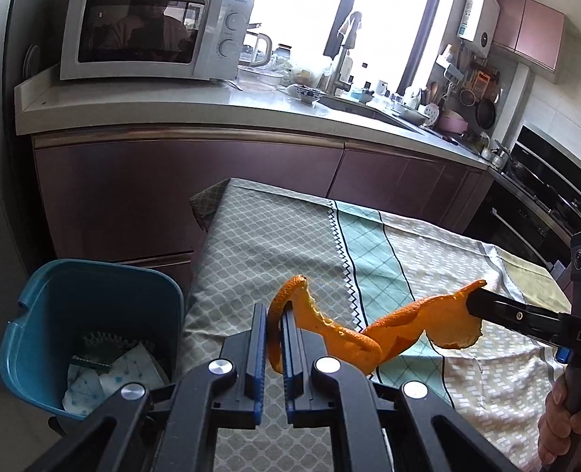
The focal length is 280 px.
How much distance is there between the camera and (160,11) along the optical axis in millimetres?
427

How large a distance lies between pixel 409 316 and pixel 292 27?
1.327m

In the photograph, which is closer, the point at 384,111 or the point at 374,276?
the point at 374,276

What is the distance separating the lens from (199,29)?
1.625ft

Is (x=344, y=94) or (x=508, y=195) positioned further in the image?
(x=508, y=195)

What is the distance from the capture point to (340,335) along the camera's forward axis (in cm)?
13.9

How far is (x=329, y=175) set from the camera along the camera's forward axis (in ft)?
2.495

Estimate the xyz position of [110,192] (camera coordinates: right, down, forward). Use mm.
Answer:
(-343, -84, 461)

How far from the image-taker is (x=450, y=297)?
6.37 inches

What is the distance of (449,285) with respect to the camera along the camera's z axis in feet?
1.249

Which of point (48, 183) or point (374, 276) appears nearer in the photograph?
point (374, 276)

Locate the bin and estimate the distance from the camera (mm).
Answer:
(93, 333), 329 mm

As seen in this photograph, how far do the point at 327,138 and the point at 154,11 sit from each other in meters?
0.523

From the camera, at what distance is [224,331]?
21.7cm

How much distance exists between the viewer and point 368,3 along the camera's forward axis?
1.123 meters

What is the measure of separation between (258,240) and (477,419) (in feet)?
1.058

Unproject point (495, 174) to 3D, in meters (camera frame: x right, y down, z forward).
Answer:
(1.322, -0.393, 1.443)

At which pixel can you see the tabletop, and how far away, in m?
(268, 236), 0.337 m

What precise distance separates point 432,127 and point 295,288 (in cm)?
198.7
